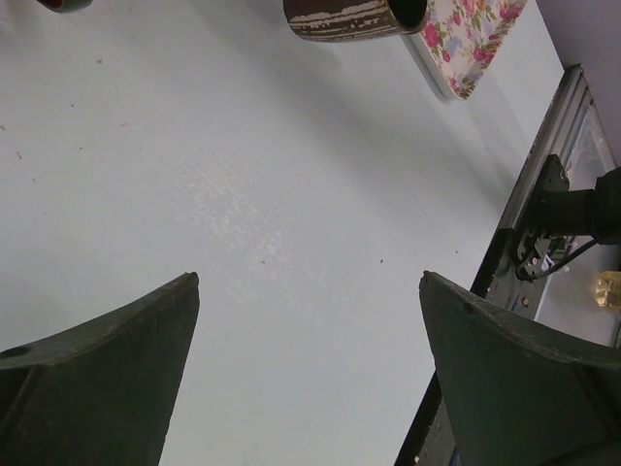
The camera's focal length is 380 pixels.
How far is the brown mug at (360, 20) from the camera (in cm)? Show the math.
True size ≈ 10.2 cm
Edges: (287, 20), (424, 20)
Size in the image = 424 − 287 = 137 px
Distance = focal length × true size ÷ size in the image = 380 × 10.2 ÷ 137 = 28.3 cm
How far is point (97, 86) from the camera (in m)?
0.224
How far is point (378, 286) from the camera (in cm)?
35.7
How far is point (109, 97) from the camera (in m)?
0.228
